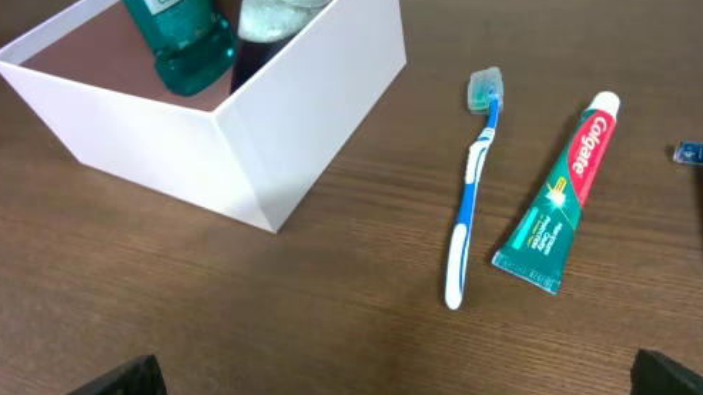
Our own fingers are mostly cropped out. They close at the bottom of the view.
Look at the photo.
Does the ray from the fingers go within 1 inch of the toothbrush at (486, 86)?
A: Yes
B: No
B
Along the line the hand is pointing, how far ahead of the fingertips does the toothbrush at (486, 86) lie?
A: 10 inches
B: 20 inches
A
